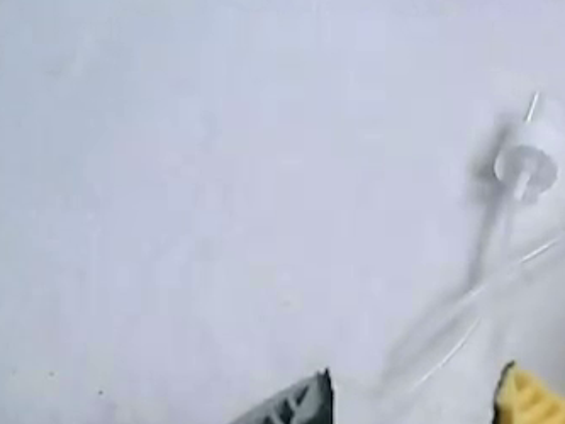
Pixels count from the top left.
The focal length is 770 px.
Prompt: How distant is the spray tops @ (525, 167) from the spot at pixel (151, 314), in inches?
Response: approx 5.2 in

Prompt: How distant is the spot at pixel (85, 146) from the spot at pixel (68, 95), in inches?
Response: approx 1.2 in

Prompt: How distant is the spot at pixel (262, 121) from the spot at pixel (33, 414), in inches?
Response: approx 5.1 in

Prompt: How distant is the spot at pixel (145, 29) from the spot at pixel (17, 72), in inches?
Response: approx 2.1 in

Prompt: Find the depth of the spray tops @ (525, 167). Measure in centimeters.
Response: Approximately 25.7 cm.

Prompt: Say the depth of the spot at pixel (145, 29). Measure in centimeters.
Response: I'd estimate 32.9 cm.

